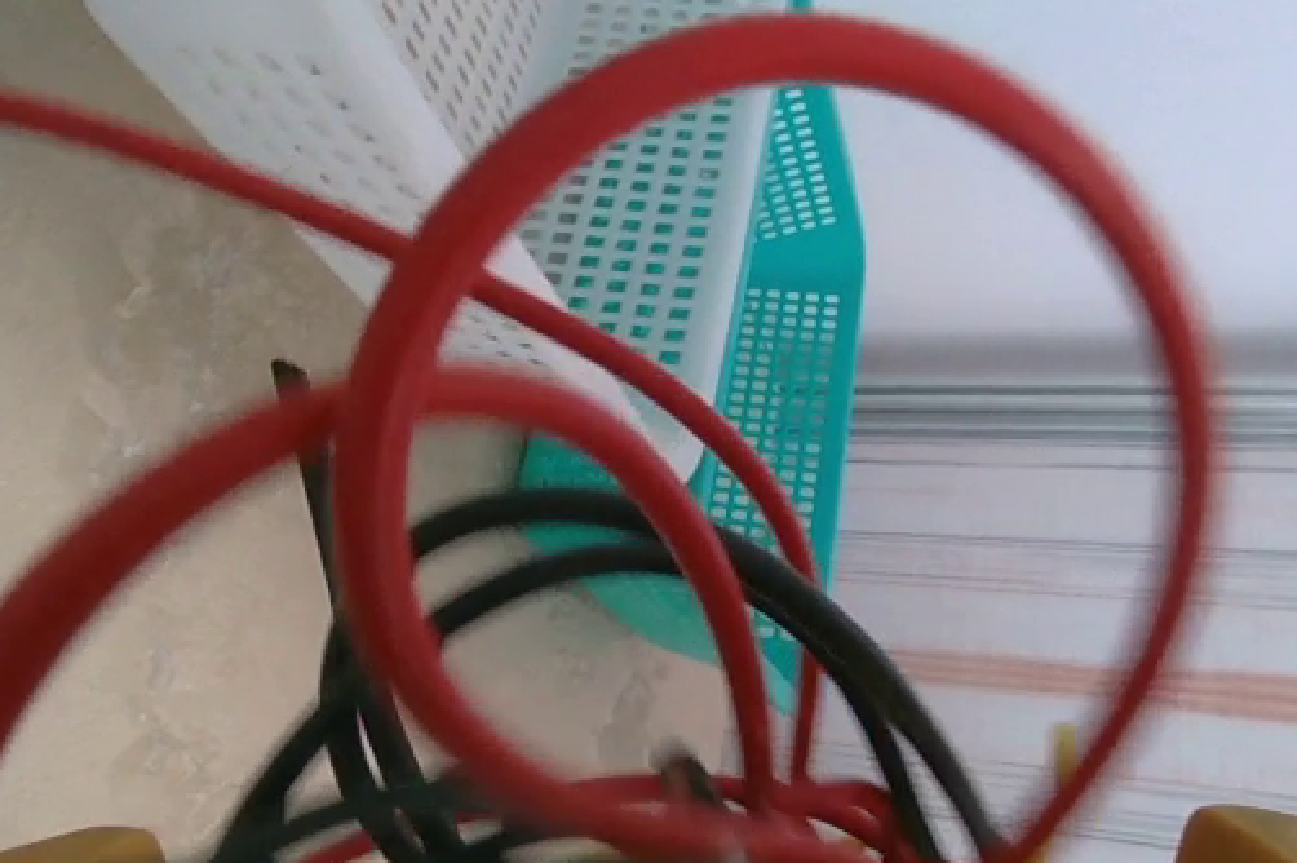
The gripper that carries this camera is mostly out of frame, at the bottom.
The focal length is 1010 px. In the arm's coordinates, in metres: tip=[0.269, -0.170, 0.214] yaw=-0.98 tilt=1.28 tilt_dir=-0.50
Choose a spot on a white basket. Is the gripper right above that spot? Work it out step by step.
White basket: at (347, 32)
Going straight down, the gripper lands: left of the image
Offset right in the image: about 0.072 m
Offset up in the image: about 0.122 m
Image right, in the arm's axes = (cos(yaw), sin(yaw)) = (cos(-0.98), sin(-0.98)) = (0.557, -0.830)
Image up, in the arm's axes = (-sin(yaw), cos(yaw)) = (0.830, 0.557)
Move = offset right * image right + offset up * image up = 0.072 * (0.557, -0.830) + 0.122 * (0.830, 0.557) = (0.141, 0.008) m
Target = tip + move = (0.269, -0.170) + (0.141, 0.008) = (0.410, -0.162) m
Length of the move = sqrt(0.141^2 + 0.008^2) = 0.141 m
Lined up (within 0.02 m)? 0.141 >= 0.02, so no
